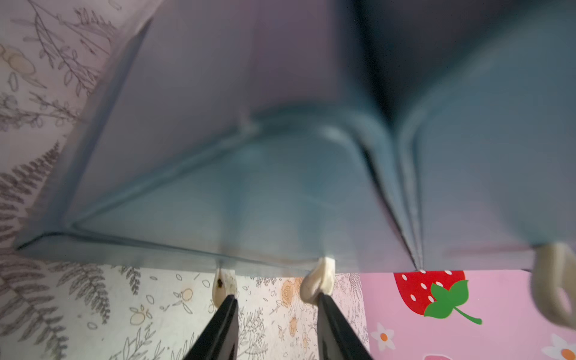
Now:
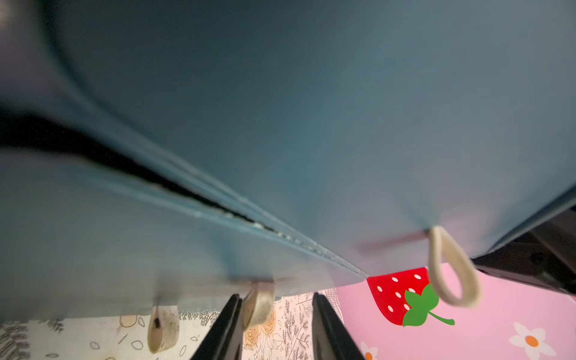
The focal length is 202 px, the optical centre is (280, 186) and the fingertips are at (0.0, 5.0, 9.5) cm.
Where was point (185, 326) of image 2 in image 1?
[242, 287]
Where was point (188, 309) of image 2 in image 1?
[245, 274]
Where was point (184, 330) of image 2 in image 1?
[242, 290]
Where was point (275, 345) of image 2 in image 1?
[305, 308]
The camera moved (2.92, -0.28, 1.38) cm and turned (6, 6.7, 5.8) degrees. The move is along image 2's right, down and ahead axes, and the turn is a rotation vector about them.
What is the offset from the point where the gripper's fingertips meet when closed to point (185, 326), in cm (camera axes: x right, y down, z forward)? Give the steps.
Same point in image 1: (242, 287)
Lens distortion: small
With the camera's turn undone = (242, 287) rotated by (-6, -6.7, -5.8) degrees = (226, 323)
Disparity in x = 226 − 185 = 41 px
Pixels from centre = 226 − 280 = -54 px
Depth = (focal length × move right − pixels from centre × move ahead) / disparity = (202 × 2.92 − (-54) × 1.38) / 41 = (589.84 − (-74.52)) / 41 = 664.36 / 41 = 16.2 cm
Right of the camera ≈ -7.7 cm
Down from the camera ≈ 10.5 cm
Offset = (right, down, depth) − fingertips = (-7.7, 10.5, 16.2) − (0.0, 5.0, 9.5) = (-7.7, 5.5, 6.7) cm
Is that point where the fingertips would close? no
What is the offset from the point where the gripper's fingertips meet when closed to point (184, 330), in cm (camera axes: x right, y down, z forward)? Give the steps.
Same point in image 1: (242, 290)
Lens distortion: small
With the camera's turn undone = (242, 290) rotated by (-6, -6.7, -5.8) degrees = (227, 327)
Disparity in x = 227 − 184 = 43 px
Pixels from centre = 227 − 280 = -53 px
Depth = (focal length × move right − pixels from centre × move ahead) / disparity = (202 × 2.92 − (-53) × 1.38) / 43 = (589.84 − (-73.14)) / 43 = 662.98 / 43 = 15.4 cm
Right of the camera ≈ -7.3 cm
Down from the camera ≈ 10.3 cm
Offset = (right, down, depth) − fingertips = (-7.3, 10.3, 15.4) − (0.0, 5.0, 9.5) = (-7.3, 5.3, 5.9) cm
Is that point where the fingertips would close? no
